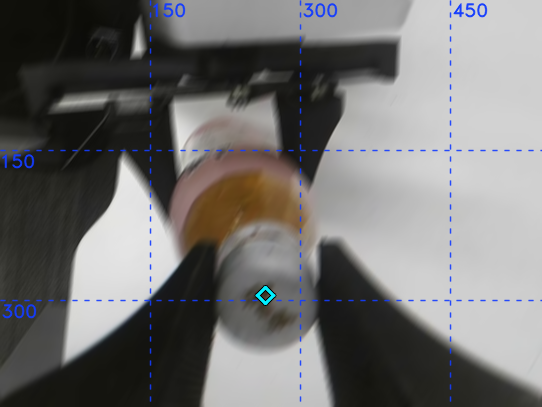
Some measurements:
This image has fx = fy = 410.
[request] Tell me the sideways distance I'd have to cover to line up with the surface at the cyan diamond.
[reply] 1mm left
